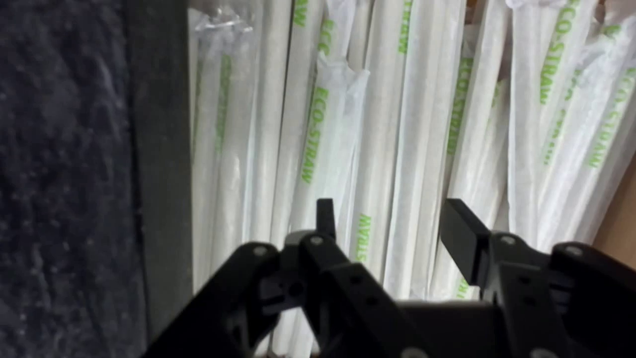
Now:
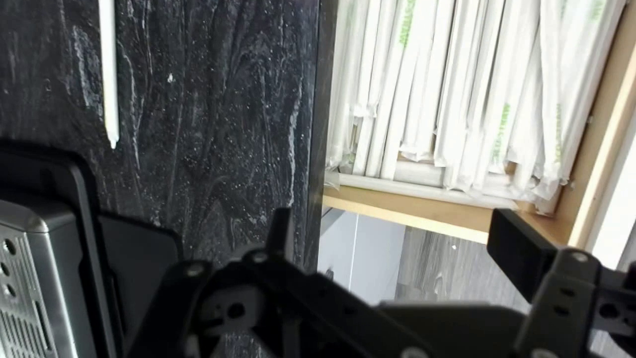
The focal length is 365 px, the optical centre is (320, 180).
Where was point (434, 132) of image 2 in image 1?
hidden
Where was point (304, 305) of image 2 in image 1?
on the gripper
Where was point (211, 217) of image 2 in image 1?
out of view
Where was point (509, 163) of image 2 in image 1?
hidden
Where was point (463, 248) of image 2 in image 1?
hidden
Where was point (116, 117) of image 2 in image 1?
out of view
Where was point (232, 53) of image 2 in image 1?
out of view
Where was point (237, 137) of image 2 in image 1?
out of view
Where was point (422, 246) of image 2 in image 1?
hidden
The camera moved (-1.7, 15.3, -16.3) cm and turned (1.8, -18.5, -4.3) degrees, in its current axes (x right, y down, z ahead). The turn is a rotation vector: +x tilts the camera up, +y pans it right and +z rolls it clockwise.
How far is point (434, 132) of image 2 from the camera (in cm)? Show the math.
Same point in image 1: hidden, so can't triangulate
Depth ≈ 39.8 cm
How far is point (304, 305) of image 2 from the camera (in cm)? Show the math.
Same point in image 1: it moves with the camera, so can't triangulate
Depth ≈ 8.7 cm
